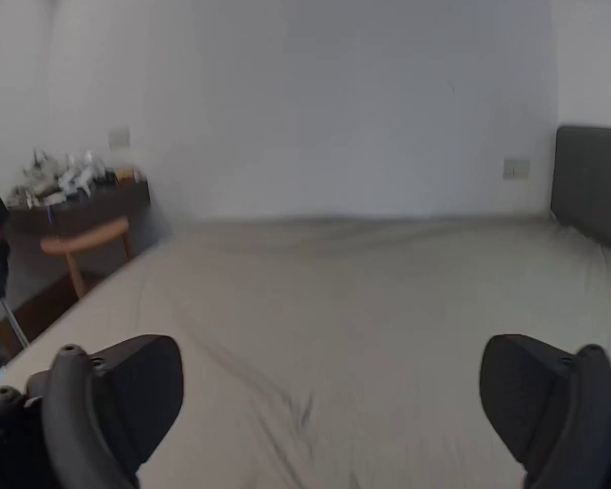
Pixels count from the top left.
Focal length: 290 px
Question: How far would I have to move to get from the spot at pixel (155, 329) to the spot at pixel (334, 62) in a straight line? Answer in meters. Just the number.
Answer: 1.26

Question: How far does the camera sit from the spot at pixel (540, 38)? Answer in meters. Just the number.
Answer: 0.89

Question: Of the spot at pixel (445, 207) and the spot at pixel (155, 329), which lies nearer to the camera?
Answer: spot at pixel (155, 329)

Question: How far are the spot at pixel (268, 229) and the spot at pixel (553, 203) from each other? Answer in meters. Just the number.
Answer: 1.51

